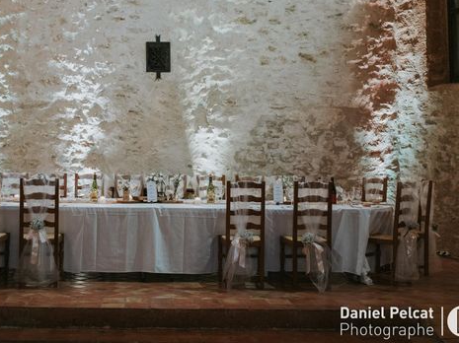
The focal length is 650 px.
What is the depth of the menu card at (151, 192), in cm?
640.2
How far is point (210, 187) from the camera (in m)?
6.777
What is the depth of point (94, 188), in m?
6.871
